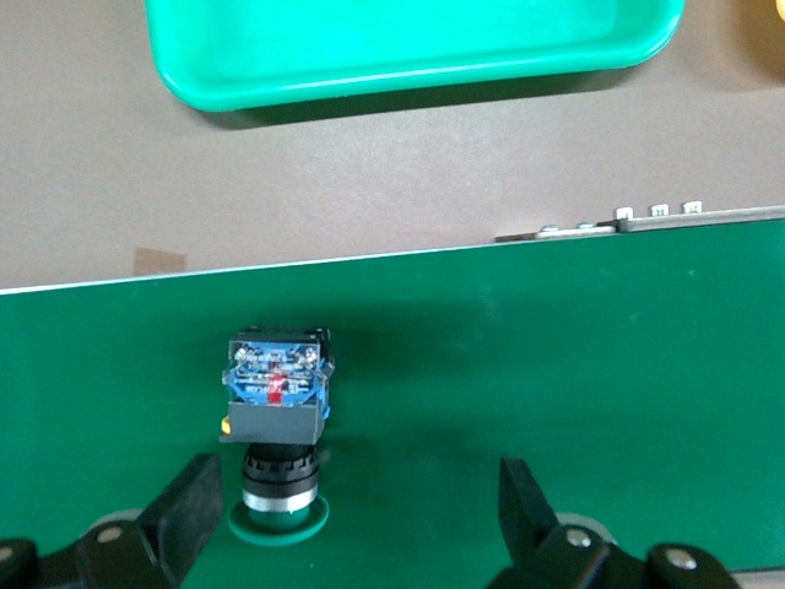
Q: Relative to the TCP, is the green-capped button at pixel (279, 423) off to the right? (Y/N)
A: N
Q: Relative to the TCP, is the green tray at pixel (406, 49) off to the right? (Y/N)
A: Y
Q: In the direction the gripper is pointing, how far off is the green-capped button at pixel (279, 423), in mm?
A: About 7 mm, forward only.
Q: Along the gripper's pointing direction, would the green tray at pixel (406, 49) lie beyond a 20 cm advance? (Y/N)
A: N
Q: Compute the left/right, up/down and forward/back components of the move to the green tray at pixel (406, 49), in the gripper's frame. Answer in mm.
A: It's 17 mm to the right, 178 mm up and 103 mm forward in the gripper's frame.
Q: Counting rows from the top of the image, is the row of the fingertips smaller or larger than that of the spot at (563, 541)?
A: The row number is smaller for the fingertips.
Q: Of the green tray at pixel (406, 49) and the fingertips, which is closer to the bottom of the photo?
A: The fingertips are closer to the bottom edge than the green tray at pixel (406, 49).
